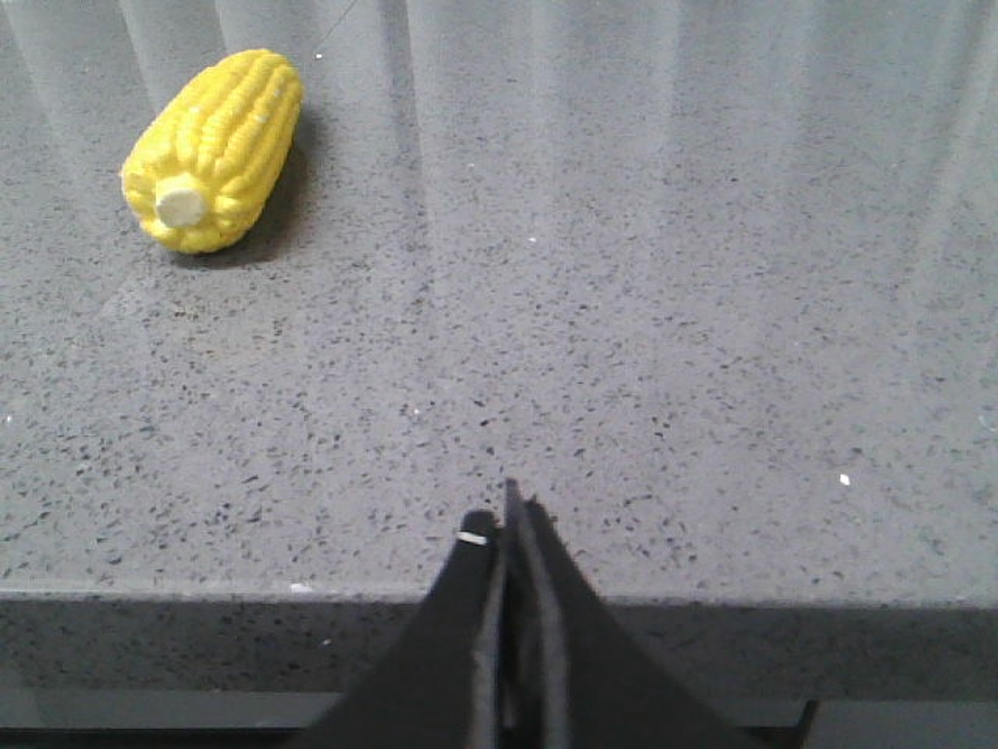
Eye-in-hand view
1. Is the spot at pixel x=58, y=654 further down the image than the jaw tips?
yes
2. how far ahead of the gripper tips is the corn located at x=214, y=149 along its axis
~7.0 inches
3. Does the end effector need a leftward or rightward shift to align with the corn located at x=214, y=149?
left
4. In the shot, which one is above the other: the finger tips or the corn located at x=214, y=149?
the corn located at x=214, y=149
